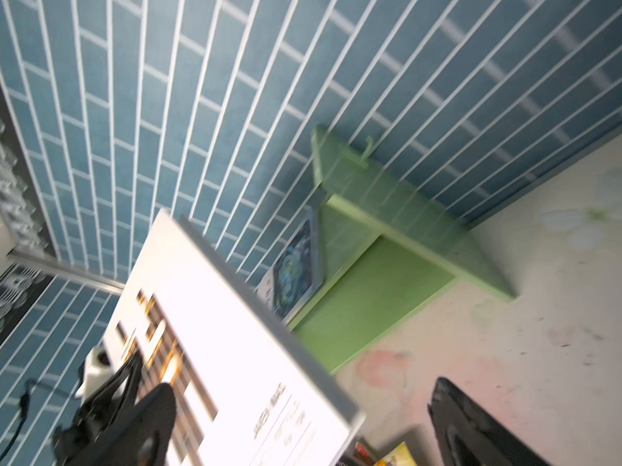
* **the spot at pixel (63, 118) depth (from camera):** 44 centimetres
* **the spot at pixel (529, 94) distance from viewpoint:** 40 centimetres
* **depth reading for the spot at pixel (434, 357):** 50 centimetres
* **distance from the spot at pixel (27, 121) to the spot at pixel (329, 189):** 56 centimetres
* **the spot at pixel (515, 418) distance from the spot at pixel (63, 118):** 83 centimetres
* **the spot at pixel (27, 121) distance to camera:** 45 centimetres
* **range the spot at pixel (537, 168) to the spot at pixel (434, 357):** 36 centimetres
